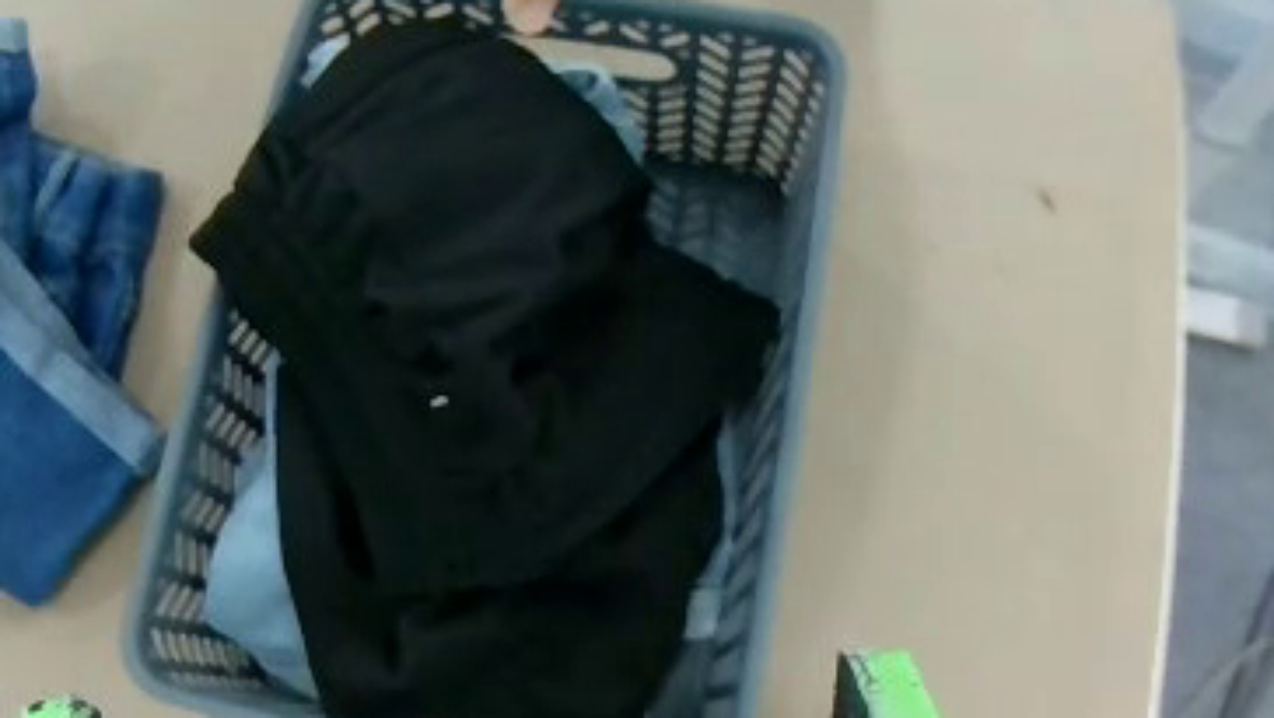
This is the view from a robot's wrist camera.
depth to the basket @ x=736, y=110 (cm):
54.3
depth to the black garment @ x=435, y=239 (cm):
41.1
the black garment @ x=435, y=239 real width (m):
0.191
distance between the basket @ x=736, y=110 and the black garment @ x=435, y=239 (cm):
19.4
